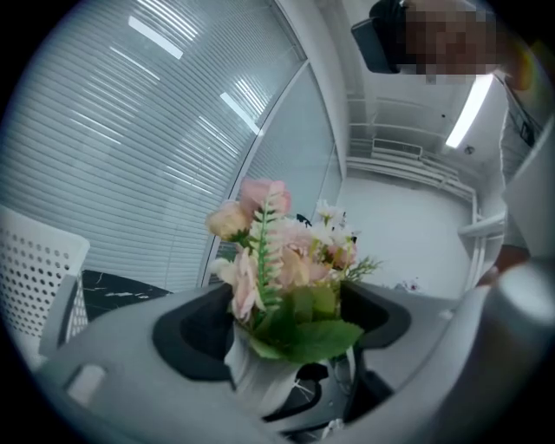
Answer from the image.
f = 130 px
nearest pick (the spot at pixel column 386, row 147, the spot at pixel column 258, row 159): The spot at pixel column 258, row 159
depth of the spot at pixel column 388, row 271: 1.93 m
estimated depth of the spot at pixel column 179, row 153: 0.36 m
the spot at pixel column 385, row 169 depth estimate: 2.03 m
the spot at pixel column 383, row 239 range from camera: 2.10 m
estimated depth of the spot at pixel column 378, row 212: 2.24 m
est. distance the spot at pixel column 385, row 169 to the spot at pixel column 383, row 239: 1.36 m
